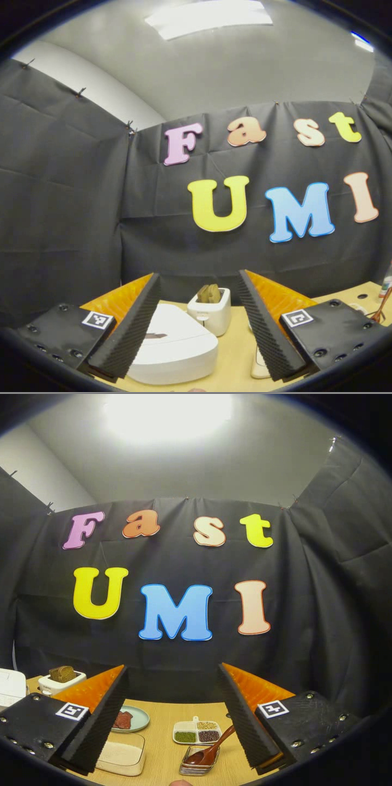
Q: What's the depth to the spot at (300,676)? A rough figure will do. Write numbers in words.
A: Sixty-one centimetres.
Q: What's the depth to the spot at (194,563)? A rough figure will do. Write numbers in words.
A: Eighty-eight centimetres.
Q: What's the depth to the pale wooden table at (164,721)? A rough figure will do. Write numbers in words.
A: Forty-six centimetres.
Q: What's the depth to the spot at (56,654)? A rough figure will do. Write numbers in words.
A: Sixty-seven centimetres.
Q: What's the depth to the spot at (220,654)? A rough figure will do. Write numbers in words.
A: Seventy-five centimetres.
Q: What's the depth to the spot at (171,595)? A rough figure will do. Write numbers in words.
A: Eighty-two centimetres.
